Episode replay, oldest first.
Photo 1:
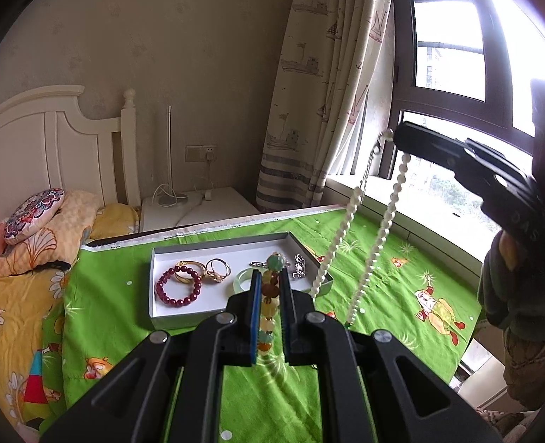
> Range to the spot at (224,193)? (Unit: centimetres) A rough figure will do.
113 centimeters
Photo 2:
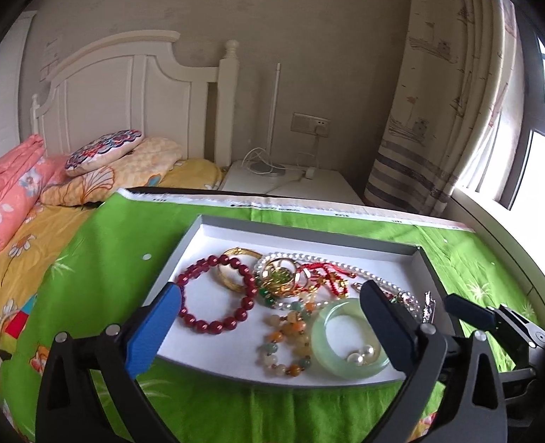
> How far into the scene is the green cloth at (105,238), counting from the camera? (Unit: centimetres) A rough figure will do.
22 centimeters
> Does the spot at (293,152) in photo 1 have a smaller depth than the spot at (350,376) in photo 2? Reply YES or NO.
NO
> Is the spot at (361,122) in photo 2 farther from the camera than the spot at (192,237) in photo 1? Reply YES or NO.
YES
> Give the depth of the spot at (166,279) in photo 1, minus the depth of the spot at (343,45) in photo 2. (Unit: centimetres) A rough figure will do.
-37 centimeters
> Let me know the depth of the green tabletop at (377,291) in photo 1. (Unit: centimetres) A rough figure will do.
36 centimeters
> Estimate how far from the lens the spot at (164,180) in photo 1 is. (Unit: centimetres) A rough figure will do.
101 centimeters
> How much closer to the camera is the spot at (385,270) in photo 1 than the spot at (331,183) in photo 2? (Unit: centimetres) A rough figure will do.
45 centimeters
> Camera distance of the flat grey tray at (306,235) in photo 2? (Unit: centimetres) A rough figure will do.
25 centimeters
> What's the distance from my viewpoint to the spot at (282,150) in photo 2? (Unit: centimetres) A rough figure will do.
96 centimeters
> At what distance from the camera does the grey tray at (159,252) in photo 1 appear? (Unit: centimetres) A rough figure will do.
37 centimeters
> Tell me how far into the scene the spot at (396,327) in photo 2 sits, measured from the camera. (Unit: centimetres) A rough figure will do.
7 centimeters
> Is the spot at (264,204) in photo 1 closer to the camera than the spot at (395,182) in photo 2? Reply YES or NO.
NO
